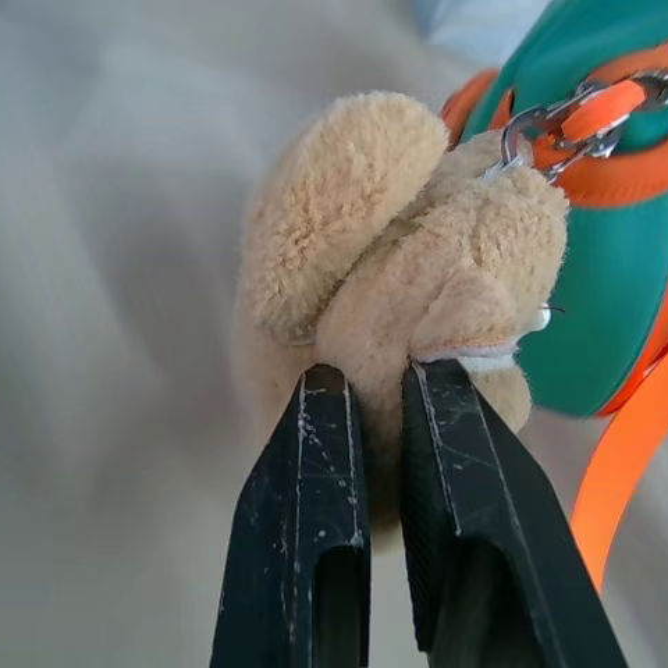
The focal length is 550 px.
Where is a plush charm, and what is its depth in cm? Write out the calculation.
Location: (395, 251)
Endpoints: (239, 281), (518, 341)
Apparent span = sqrt((518 - 239)^2 + (341 - 281)^2) = 285 px
True span ≈ 4.6 cm
Depth = focal length * true span / apparent span = 550 * 4.6 / 285 = 8.9 cm
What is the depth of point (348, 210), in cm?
8.8
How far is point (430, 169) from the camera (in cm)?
8.9
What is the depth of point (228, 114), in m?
0.213
